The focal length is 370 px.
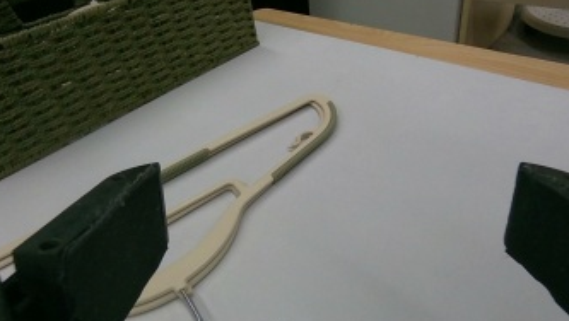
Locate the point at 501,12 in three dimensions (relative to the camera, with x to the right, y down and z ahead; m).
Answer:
(0.976, -0.665, 1.602)

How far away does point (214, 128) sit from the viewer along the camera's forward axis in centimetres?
39.2

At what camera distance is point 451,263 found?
0.229m

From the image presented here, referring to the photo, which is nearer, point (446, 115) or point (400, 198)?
point (400, 198)

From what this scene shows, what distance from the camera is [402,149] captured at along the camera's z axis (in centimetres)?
31.9

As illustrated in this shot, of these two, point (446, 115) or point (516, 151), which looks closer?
point (516, 151)

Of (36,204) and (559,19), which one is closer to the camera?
(36,204)

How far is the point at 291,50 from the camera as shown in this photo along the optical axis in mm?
517

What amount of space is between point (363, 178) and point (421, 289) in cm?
10.3

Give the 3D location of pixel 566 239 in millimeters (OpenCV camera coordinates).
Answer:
(58, 16, 74)

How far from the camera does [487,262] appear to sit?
0.226m

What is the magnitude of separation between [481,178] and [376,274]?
11.8cm

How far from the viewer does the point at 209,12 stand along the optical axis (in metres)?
0.472

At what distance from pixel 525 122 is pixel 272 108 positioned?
245 millimetres

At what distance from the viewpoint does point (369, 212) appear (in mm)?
272

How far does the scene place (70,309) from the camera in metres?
0.061

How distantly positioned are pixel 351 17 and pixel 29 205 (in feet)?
5.275
